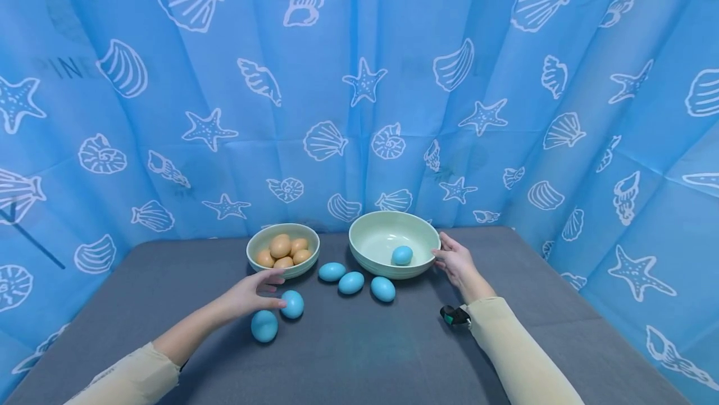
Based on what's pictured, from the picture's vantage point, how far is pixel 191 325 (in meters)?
0.340

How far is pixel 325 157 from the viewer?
61.0 cm

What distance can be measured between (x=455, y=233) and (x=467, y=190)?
0.140 meters

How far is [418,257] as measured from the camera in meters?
0.633

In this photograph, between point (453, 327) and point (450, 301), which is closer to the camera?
point (453, 327)

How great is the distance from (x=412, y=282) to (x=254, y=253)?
0.353 m

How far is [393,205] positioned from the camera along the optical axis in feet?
2.235

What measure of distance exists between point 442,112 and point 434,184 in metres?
0.214

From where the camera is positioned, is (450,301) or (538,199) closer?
(450,301)

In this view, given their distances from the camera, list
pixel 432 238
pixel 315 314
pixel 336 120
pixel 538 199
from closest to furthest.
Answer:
pixel 315 314
pixel 336 120
pixel 432 238
pixel 538 199

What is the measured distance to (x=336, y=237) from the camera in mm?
709

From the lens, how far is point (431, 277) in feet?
1.968

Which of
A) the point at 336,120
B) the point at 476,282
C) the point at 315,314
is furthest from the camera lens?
the point at 336,120

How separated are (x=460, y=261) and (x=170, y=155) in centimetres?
63.2

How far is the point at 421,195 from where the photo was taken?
707 mm

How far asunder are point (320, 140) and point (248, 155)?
15.9 centimetres

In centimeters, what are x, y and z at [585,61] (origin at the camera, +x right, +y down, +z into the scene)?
(45.8, -30.8, 53.0)

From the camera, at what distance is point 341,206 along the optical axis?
672 mm

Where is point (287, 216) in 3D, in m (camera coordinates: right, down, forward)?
(-0.174, 0.043, 0.693)

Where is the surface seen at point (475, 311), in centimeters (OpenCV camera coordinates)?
(19.1, 19.3, 42.1)

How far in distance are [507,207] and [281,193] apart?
0.652 metres

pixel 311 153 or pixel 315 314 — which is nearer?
pixel 315 314

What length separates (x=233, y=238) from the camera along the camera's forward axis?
715mm
